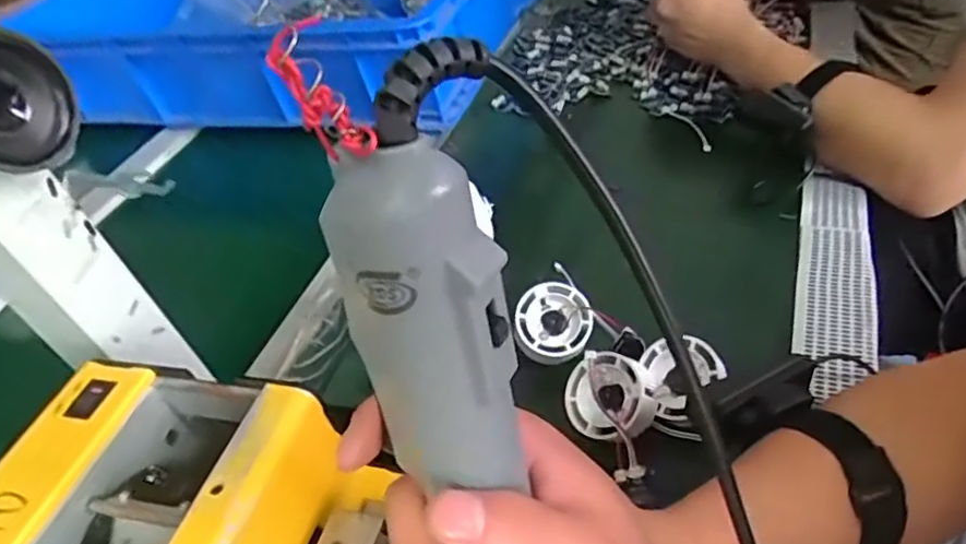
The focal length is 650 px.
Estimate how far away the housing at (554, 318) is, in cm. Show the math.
Opposite edges: (554, 281), (554, 364)
Actual size ≈ 6.0 cm
Size in pixels = 364 − 281 = 83 px
Depth = focal length × actual size ÷ size in pixels = 650 × 6.0 ÷ 83 = 47.0 cm
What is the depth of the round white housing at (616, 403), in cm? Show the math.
Opposite edges: (563, 402), (657, 402)
Actual size ≈ 5.9 cm
Size in pixels = 657 − 563 = 94 px
Depth = focal length × actual size ÷ size in pixels = 650 × 5.9 ÷ 94 = 40.8 cm
